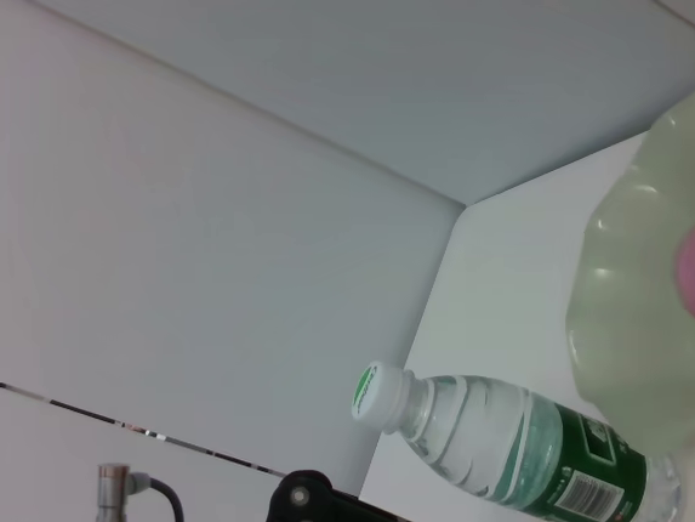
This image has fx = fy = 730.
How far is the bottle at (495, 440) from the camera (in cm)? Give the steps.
Physical size ~ 17.7 cm
Edge pixels: (356, 390), (678, 506)
Size in the image = sqrt((678 - 356)**2 + (506 - 390)**2) = 342 px
Depth = focal length * physical size / size in the image = 730 * 17.7 / 342 = 37.8 cm
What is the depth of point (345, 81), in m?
0.662
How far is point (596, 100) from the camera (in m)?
0.562
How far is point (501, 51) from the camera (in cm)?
54.5
